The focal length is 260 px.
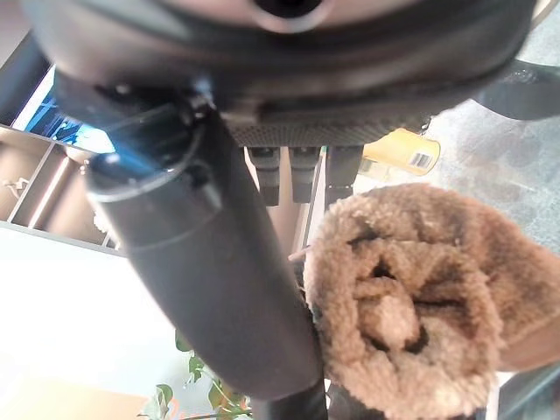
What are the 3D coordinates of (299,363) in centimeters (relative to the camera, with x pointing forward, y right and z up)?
(8.3, 0.6, -4.6)

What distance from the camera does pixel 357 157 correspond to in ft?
0.398

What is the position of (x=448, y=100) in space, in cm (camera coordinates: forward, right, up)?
(5.3, 3.4, 2.3)

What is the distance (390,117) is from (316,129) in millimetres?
19

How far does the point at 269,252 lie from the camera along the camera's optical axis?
0.074 m

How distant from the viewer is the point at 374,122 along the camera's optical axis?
6.5cm

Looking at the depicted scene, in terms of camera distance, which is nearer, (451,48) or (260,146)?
(451,48)

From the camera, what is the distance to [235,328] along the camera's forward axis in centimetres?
7.4

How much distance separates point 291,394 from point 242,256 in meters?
0.054

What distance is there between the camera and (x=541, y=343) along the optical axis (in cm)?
7.4

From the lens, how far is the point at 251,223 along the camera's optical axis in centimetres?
6.9

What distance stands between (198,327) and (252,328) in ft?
0.049

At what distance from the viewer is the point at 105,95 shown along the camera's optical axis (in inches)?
2.05

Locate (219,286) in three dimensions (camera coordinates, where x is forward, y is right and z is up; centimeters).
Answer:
(6.6, -1.5, -1.7)

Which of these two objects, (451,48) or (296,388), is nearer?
(451,48)

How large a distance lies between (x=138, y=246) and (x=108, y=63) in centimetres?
3.5

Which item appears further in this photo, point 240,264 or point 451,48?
point 240,264

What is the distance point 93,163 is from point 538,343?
12.5 cm

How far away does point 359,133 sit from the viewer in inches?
2.90

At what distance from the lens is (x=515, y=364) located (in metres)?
0.079

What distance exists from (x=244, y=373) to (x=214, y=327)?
0.071 ft
